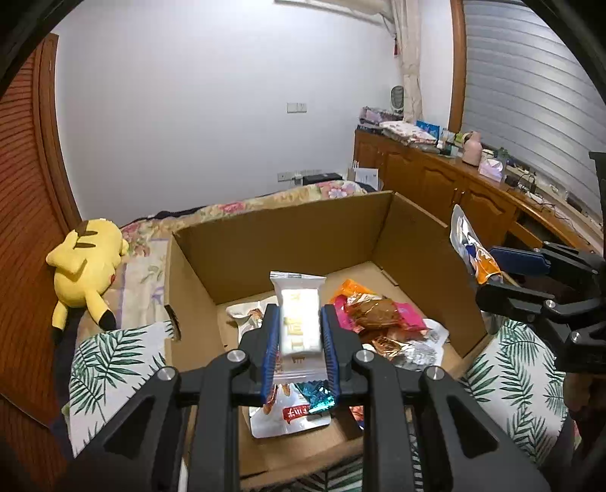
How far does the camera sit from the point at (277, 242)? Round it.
Around 29 centimetres
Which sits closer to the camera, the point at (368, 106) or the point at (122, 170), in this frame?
The point at (122, 170)
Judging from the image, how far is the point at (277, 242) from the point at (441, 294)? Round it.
Around 23 centimetres
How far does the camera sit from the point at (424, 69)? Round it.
Around 132 centimetres
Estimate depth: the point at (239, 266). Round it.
Around 28 centimetres
